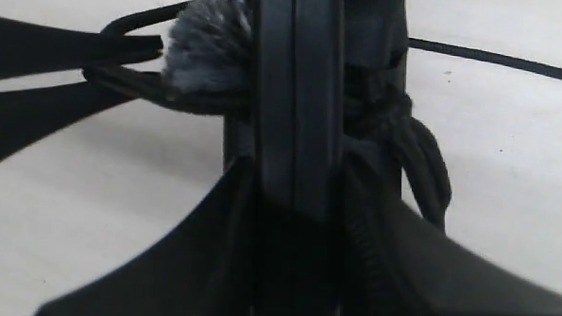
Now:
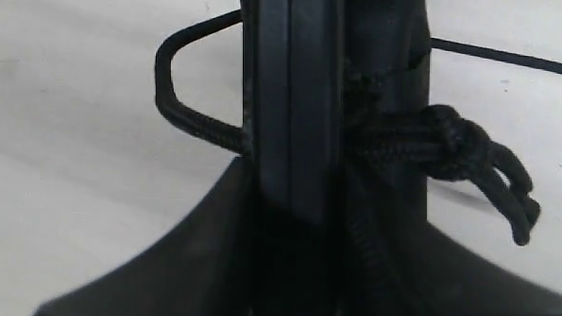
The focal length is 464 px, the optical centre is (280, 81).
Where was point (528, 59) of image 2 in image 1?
[469, 50]
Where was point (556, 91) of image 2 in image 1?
[495, 80]
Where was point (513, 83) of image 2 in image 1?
[455, 74]
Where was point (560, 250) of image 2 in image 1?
[503, 230]
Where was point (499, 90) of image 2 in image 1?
[443, 81]
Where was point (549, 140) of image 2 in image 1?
[490, 127]
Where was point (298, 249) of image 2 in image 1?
moved
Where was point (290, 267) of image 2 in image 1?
moved
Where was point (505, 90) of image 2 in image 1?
[449, 80]
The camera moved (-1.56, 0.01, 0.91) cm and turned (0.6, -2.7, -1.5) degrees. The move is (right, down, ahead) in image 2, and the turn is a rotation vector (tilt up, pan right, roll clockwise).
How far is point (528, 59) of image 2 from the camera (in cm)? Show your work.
Same point in image 1: (469, 50)
Lens distortion: small
With the camera's turn undone = (469, 50) rotated by (-0.6, 2.7, 1.5) degrees = (496, 60)
Parallax in x = 496 - 528 = -32 px
Pixels from centre = 496 - 280 = 216 px
Depth = (focal length · move right - pixels from centre · move ahead) / parallax = (464 · (-1.56) - 216 · 0.91) / (-32) = (-723.84 - 196.56) / (-32) = -920.4 / (-32) = 28.8 cm
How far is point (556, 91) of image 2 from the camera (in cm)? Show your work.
Same point in image 1: (495, 80)
Lens distortion: small
With the camera's turn undone = (495, 80) rotated by (-0.6, 2.7, 1.5) degrees = (522, 91)
Parallax in x = 522 - 556 = -34 px
Pixels from centre = 522 - 280 = 242 px
Depth = (focal length · move right - pixels from centre · move ahead) / parallax = (464 · (-1.56) - 242 · 0.91) / (-34) = (-723.84 - 220.22) / (-34) = -944.06 / (-34) = 27.8 cm
